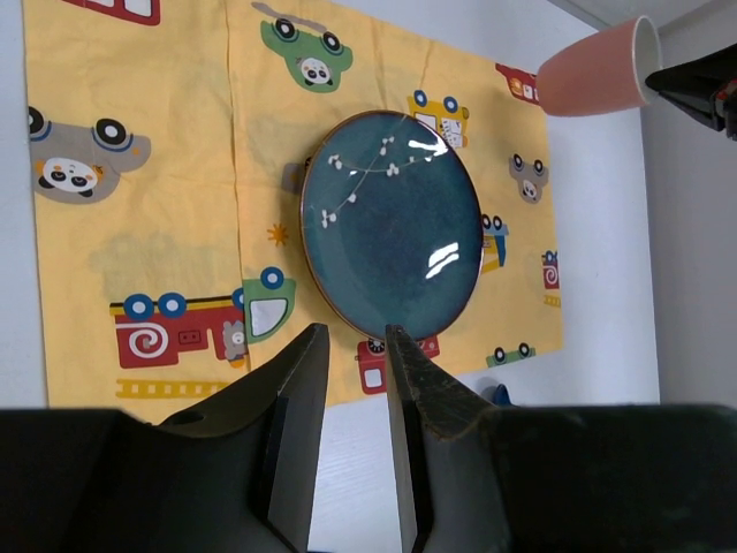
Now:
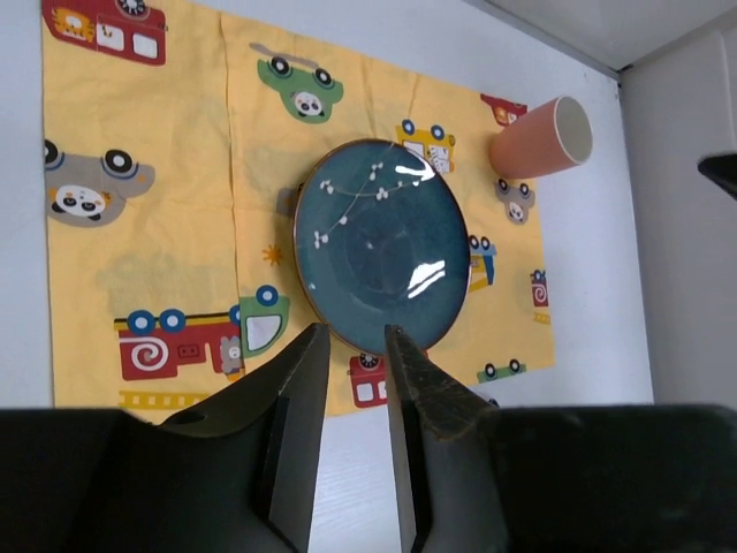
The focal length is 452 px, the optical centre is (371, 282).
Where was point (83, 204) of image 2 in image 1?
[73, 179]
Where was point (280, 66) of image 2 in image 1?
[285, 28]
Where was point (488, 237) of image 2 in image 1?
[501, 217]
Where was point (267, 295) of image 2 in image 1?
[272, 277]
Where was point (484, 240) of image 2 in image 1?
[496, 219]
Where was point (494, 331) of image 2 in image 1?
[504, 314]
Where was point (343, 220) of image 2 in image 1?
[352, 198]
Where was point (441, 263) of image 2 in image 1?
[454, 245]
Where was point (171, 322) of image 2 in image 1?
[170, 306]
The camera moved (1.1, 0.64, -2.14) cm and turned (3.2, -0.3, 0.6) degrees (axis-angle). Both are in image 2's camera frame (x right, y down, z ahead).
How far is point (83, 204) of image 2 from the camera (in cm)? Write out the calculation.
Match in image 1: (73, 179)
Lens distortion: small
With the camera's turn undone = (73, 179) rotated by (-3.2, 0.3, -0.6) degrees = (79, 209)
Disparity in y = 209 - 204 = 5 px, too small to triangulate
Depth ≈ 31.3 cm
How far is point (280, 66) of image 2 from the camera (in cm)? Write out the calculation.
Match in image 1: (285, 28)
Lens distortion: small
With the camera's turn undone = (285, 28) rotated by (-3.2, 0.3, -0.6) degrees = (287, 61)
Disparity in x = 287 - 280 = 7 px, too small to triangulate
Depth ≈ 41.7 cm
